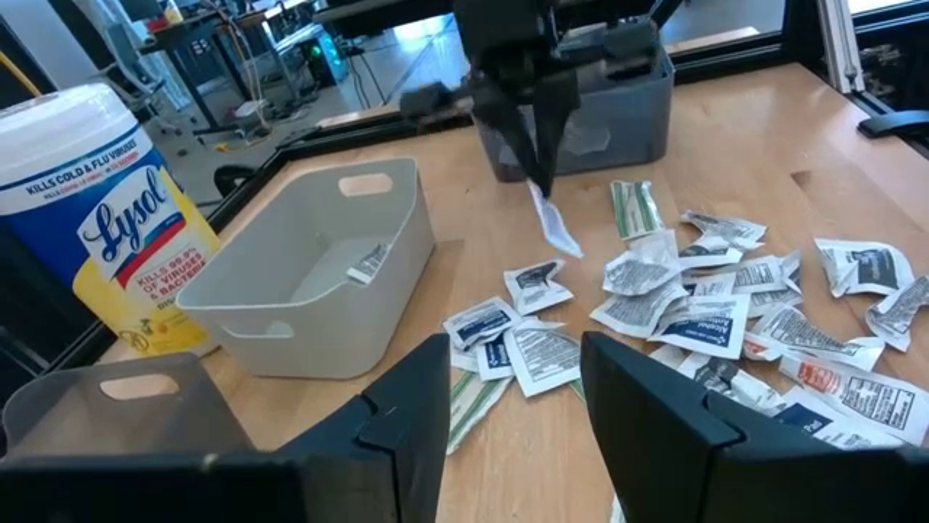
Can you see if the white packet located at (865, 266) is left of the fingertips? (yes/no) No
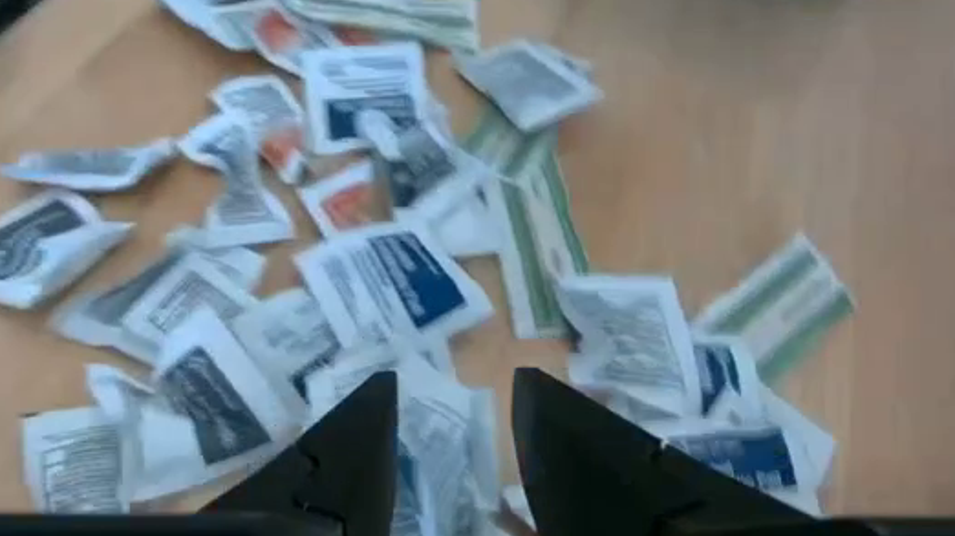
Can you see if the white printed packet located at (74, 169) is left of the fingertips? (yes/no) Yes
